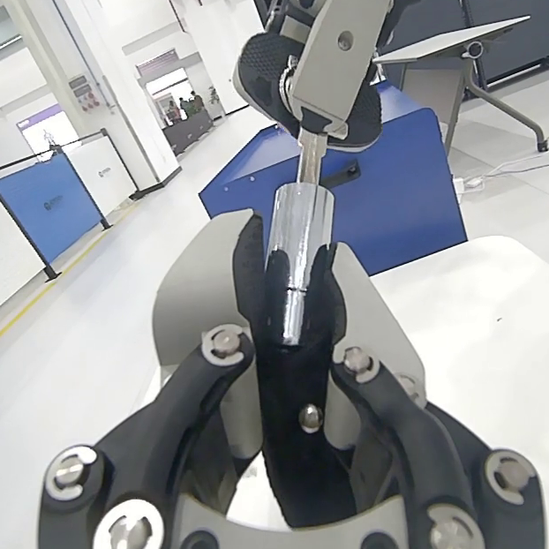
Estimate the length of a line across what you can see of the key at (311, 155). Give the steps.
Physical span ≈ 1.8 cm
Opposite edges: (310, 183), (312, 133)
Span in pixels = sqrt((312 - 310)^2 + (183 - 133)^2) = 50 px
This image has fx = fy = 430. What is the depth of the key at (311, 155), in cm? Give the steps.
Distance = focal length * physical span / span in pixels = 430 * 1.8 / 50 = 15.5 cm
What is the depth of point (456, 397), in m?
0.416
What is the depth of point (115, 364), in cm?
207.7
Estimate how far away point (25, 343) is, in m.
2.830
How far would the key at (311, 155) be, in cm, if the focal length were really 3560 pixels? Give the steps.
Distance = focal length * physical span / span in pixels = 3560 * 1.8 / 50 = 128.2 cm
